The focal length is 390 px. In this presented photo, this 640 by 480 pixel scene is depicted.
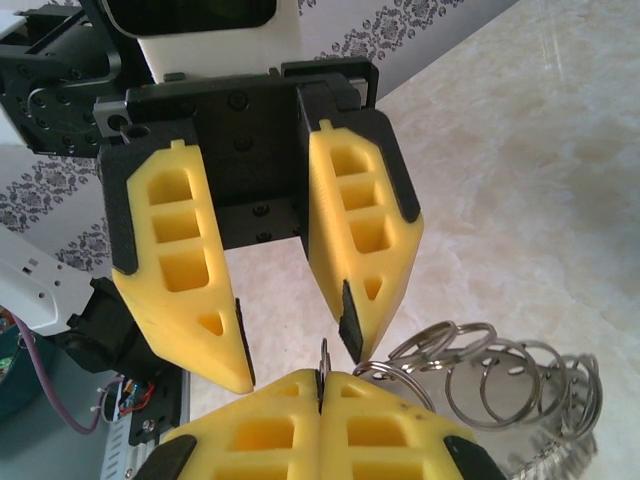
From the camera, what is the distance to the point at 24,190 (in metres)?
0.656

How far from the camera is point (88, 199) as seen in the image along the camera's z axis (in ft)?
2.264

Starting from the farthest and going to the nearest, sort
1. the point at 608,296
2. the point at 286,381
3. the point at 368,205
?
the point at 608,296, the point at 368,205, the point at 286,381

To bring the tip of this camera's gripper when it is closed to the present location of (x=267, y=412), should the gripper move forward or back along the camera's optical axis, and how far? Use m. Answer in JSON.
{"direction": "back", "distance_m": 0.022}

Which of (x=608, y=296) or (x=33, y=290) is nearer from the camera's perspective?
(x=608, y=296)

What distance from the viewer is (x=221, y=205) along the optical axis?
0.150 meters

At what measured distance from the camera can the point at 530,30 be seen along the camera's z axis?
21.70 inches

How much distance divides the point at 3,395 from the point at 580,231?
80.4cm

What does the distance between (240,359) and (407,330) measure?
0.294 metres

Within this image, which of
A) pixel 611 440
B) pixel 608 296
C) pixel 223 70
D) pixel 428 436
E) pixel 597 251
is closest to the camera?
pixel 428 436

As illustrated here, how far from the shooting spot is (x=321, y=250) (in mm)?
123

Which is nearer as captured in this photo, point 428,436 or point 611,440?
point 428,436

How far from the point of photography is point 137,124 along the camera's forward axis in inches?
4.55

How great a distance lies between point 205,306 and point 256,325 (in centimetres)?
39.4

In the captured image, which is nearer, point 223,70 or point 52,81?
point 223,70

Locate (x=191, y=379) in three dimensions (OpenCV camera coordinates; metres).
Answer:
(-0.156, 0.164, 0.474)

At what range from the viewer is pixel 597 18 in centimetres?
49.0

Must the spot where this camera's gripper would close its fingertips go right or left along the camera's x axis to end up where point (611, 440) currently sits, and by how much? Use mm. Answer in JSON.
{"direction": "right", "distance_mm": 177}

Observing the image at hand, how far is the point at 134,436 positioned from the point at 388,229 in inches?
18.77

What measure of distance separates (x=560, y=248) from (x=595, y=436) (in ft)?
0.489

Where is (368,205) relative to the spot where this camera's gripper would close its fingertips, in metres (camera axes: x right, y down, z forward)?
(0.014, -0.047, 0.023)

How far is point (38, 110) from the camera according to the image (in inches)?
7.43

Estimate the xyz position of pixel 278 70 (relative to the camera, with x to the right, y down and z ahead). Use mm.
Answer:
(-15, -62, 139)

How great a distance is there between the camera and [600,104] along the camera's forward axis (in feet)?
1.321

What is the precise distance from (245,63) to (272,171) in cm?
3.9

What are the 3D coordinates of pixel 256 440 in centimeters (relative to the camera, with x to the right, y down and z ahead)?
(-1.2, 3.6, 7.2)

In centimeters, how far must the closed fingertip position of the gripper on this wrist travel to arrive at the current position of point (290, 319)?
36.0
